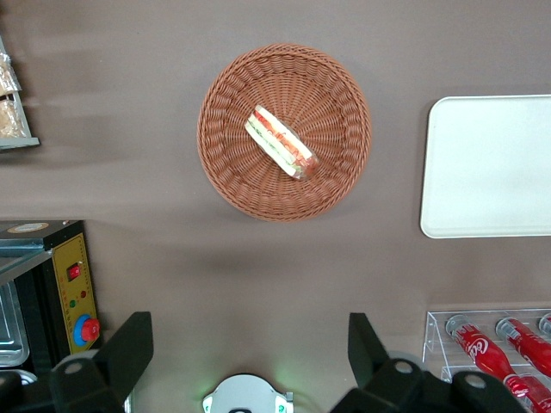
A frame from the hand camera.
**A slot cut to match the width of the sandwich is used for the basket @ (225, 171). Is the slot too wide or too narrow for it? Format: JSON**
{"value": "too narrow"}

**A snug case is made for the sandwich and another for the basket @ (225, 171). Which case should the gripper reach for to store the sandwich, the smaller box or the bigger box? Format: JSON**
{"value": "the smaller box"}

